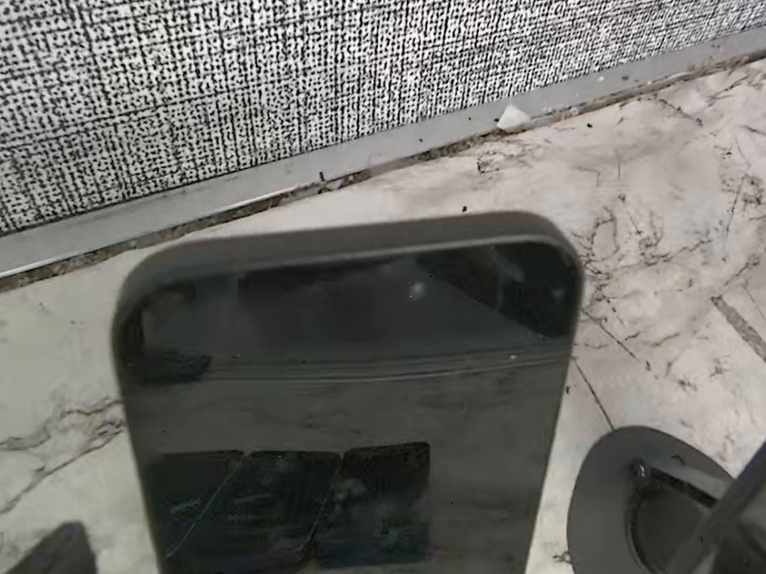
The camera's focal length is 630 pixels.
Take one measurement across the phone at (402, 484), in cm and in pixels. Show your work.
Real size ~ 6.9 cm
Edges: (148, 508), (544, 472)
Apparent size = sqrt((544 - 148)**2 + (508 - 472)**2) = 398 px
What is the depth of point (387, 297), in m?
0.091
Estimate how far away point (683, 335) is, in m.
0.318
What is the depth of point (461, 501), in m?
0.117
